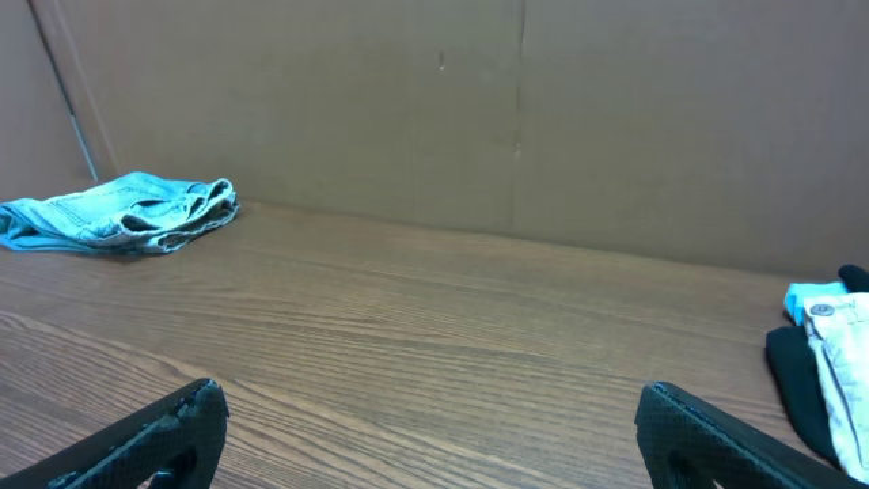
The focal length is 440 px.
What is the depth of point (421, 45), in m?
0.565
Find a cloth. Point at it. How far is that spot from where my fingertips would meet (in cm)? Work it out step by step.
Where the fingertips would meet: at (429, 404), depth ≈ 9.5 cm
Cloth: at (792, 364), depth ≈ 36.8 cm
Ahead = object depth - fingertip depth = 36.8 - 9.5 = 27.3 cm
Right of the fingertips ≈ 30.5 cm
Down from the fingertips ≈ 6.8 cm
Distance = sqrt(ahead^2 + right^2 + down^2) = sqrt(27.3^2 + 30.5^2 + 6.8^2) = 41.5 cm
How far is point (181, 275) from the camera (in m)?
0.544
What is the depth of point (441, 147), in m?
0.619
